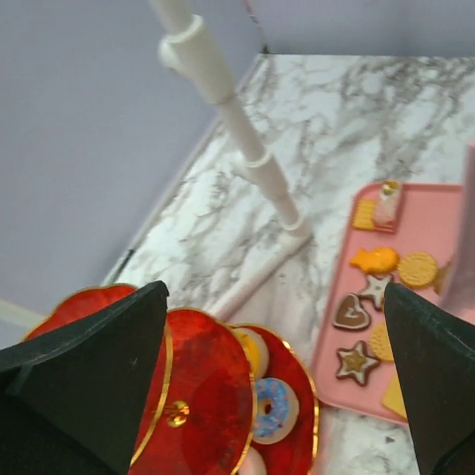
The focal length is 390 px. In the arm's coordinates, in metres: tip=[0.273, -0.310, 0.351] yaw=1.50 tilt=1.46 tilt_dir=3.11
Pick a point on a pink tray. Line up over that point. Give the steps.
Pink tray: at (430, 212)
Where the gripper would land: (390, 423)
Error right in the picture ≈ 0.089 m
Error up in the picture ≈ 0.252 m
Picture right, in the arm's axes = (cos(yaw), sin(yaw)) = (cos(1.50), sin(1.50)) = (0.071, 0.997)
Picture up, in the arm's axes = (-sin(yaw), cos(yaw)) = (-0.997, 0.071)
Move = error right * picture right + error up * picture up = 0.089 * (0.071, 0.997) + 0.252 * (-0.997, 0.071) = (-0.245, 0.107) m
Target = tip + move = (0.273, -0.310) + (-0.245, 0.107) = (0.028, -0.203) m
Length of the move = sqrt((-0.245)^2 + 0.107^2) = 0.267 m
Lined up before the move (within 0.02 m)? 0.267 >= 0.02, so no
